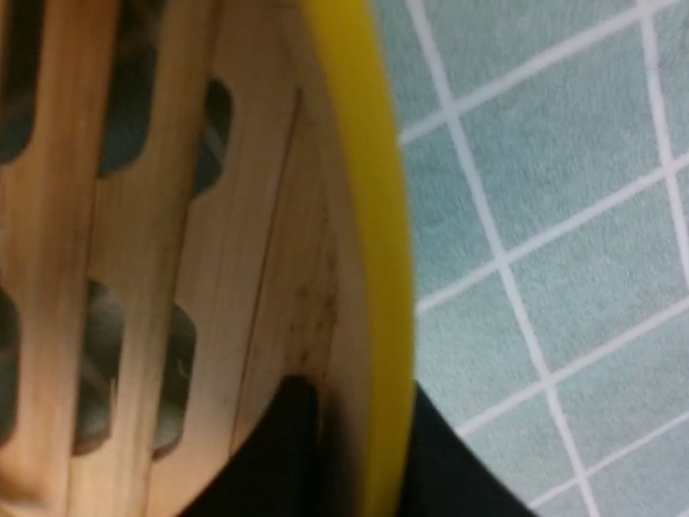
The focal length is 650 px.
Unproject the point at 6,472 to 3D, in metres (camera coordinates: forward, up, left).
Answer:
(0.114, -0.038, 0.060)

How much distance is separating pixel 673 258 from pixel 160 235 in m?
0.133

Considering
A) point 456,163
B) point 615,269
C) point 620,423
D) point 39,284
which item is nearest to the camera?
point 39,284

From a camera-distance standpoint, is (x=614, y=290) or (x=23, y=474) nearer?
(x=23, y=474)

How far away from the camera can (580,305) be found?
168 mm

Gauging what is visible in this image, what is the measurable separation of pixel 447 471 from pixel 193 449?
0.179 feet

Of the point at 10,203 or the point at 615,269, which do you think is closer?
the point at 10,203

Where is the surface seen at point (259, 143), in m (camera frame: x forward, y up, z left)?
(0.102, 0.018, 0.013)

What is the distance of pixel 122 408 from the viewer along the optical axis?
11.5cm

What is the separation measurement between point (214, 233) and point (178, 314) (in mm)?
17

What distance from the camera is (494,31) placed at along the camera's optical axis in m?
0.135

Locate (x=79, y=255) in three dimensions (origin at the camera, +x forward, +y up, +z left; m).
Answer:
(0.105, 0.001, 0.043)

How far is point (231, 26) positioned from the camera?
0.316 ft

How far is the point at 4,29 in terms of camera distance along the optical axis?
9.2 cm

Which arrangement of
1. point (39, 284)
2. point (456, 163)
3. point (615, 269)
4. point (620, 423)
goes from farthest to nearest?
point (620, 423) → point (615, 269) → point (456, 163) → point (39, 284)

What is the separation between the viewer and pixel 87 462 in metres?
0.116

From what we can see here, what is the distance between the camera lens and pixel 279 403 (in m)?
0.103

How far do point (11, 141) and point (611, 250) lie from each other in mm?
136

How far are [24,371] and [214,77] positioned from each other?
59 mm

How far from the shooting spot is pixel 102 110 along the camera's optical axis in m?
0.099

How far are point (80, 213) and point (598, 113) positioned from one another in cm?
11.3

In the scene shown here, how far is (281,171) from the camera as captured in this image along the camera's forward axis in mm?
103

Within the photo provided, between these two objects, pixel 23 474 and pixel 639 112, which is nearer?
pixel 23 474
